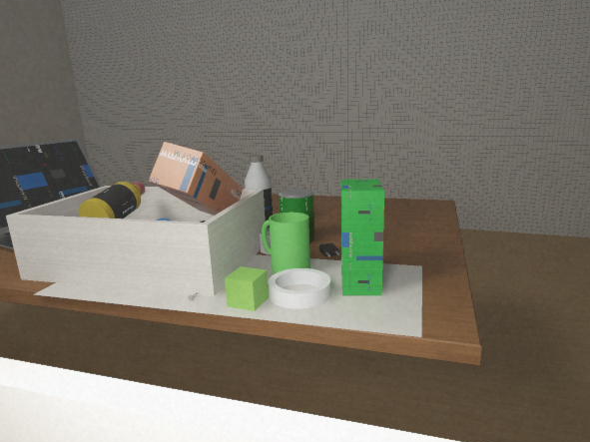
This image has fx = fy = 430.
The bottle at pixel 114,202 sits 0.788 meters from the camera.
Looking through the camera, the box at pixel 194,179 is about 0.696 meters away.
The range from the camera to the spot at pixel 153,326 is 2.017 meters.
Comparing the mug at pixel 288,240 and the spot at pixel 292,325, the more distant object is the mug at pixel 288,240.
